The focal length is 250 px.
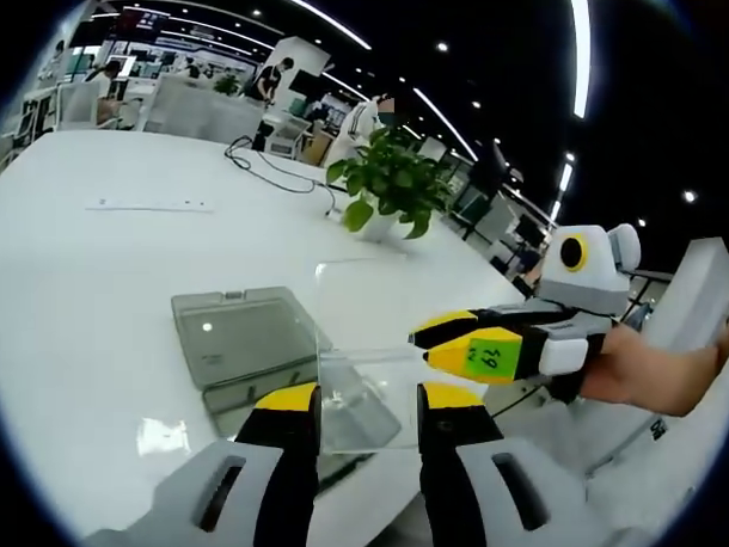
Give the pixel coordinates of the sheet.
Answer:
[361,429]

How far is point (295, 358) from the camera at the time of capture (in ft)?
0.819

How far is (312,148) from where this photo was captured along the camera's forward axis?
424.0cm

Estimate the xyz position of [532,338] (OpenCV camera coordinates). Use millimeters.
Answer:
(86, 34, 106)

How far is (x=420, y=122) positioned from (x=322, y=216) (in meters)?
5.552

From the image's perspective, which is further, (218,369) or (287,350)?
(287,350)

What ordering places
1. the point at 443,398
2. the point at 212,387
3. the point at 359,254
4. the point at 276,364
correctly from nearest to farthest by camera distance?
the point at 443,398 < the point at 212,387 < the point at 276,364 < the point at 359,254

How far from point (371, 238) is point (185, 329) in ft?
1.853

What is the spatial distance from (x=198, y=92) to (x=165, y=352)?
1.107m

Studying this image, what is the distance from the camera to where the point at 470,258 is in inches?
52.30

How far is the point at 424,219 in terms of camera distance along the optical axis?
0.636 meters

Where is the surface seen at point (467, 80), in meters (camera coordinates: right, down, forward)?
(1.719, -3.234, 3.023)

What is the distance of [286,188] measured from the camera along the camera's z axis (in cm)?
72.6

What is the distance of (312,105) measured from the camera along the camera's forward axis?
10.375 feet

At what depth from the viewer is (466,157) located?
489.5 centimetres

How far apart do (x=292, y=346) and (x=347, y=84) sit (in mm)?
6173

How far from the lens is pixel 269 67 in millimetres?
2668

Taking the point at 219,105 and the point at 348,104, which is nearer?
the point at 219,105
